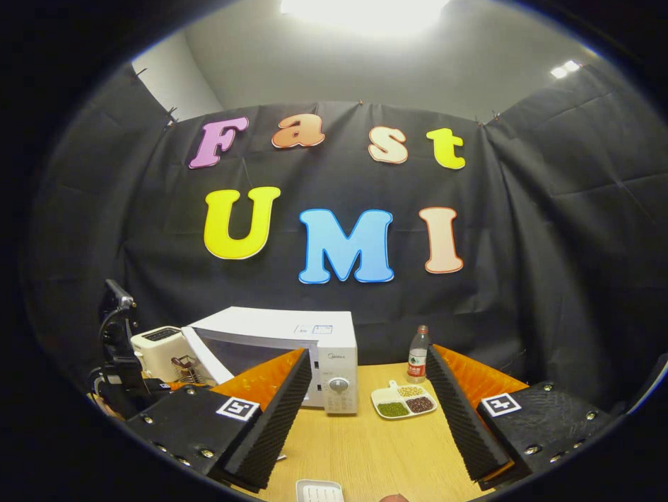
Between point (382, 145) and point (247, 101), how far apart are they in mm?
1821

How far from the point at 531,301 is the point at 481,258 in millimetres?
307

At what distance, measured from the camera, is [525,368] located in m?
0.60

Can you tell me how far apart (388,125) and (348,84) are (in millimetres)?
1270

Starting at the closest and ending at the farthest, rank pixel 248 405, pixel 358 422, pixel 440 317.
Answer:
1. pixel 248 405
2. pixel 358 422
3. pixel 440 317

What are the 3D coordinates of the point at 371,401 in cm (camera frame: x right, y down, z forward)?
(8.1, 44.1, 46.3)

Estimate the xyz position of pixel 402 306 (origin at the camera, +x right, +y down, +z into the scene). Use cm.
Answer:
(24.7, 23.0, 78.1)

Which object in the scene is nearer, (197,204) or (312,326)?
(312,326)

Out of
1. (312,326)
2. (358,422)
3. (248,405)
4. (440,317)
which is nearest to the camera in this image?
(248,405)

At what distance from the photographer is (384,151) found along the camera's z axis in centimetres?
87.5

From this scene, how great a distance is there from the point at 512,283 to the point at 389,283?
54.1cm

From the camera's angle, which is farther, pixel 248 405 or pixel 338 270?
pixel 338 270

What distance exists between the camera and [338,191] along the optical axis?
33.32 inches

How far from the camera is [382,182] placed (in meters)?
0.85

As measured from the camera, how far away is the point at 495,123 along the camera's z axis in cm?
79.7

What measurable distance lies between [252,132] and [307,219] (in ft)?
1.90

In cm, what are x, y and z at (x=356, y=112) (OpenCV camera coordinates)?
(8.2, -75.9, 91.5)

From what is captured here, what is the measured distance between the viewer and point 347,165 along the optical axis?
86.3 cm

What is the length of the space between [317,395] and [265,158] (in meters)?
0.96

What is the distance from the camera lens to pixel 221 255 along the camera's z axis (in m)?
0.80

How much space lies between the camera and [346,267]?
0.80 m

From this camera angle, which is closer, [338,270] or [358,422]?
[358,422]

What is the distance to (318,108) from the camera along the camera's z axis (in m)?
0.92
